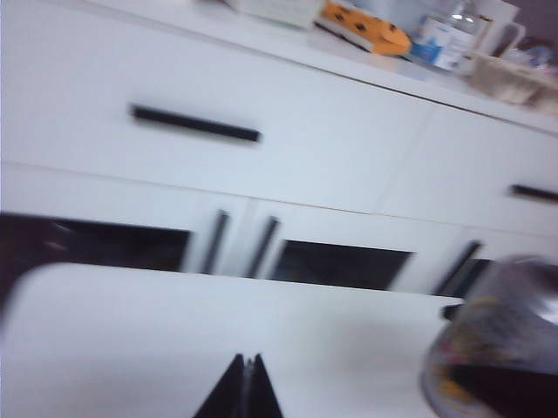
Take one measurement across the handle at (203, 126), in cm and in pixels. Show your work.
True size ≈ 14.5 cm
Endpoints: (131, 111), (258, 138)
Apparent size = √((258 − 131)² + (138 − 111)²) = 130 px
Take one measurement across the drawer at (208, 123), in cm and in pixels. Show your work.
True size ≈ 18.3 cm
Endpoints: (199, 188), (221, 44)
Apparent size = √((221 − 199)² + (188 − 44)²) = 146 px
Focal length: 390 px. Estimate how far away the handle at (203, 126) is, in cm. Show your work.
Distance = focal length × true size / apparent size = 390 × 14.5 / 130 = 43.5 cm
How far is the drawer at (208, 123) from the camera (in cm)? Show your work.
Distance = focal length × true size / apparent size = 390 × 18.3 / 146 = 48.9 cm
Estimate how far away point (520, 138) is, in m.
0.61
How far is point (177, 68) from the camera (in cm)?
42.9
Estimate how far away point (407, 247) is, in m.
0.70
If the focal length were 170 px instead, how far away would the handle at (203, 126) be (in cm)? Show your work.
Distance = focal length × true size / apparent size = 170 × 14.5 / 130 = 19.0 cm
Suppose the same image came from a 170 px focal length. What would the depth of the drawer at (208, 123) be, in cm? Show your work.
Distance = focal length × true size / apparent size = 170 × 18.3 / 146 = 21.3 cm
